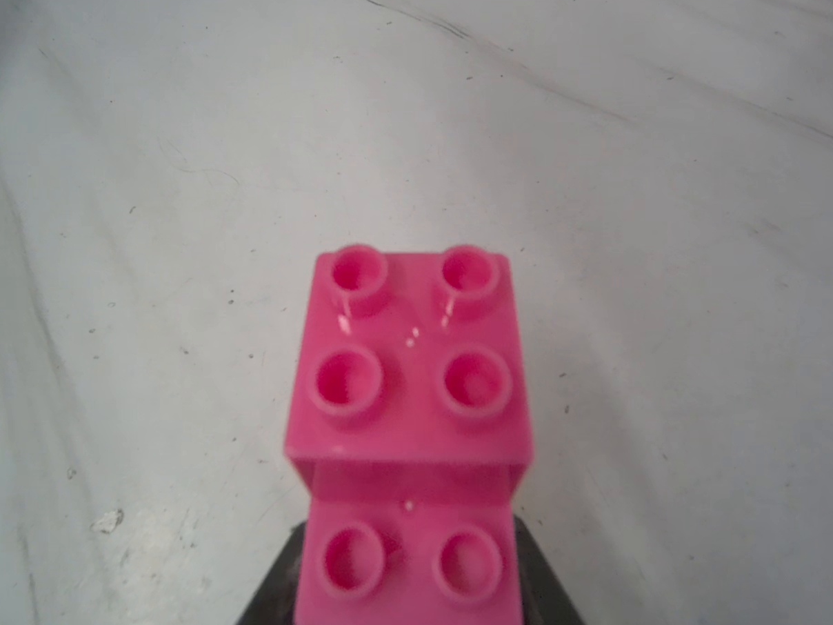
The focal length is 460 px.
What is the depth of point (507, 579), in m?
0.061
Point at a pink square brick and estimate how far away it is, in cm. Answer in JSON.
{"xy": [408, 570], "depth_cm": 6.1}
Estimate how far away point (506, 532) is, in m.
0.063
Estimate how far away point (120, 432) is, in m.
0.141
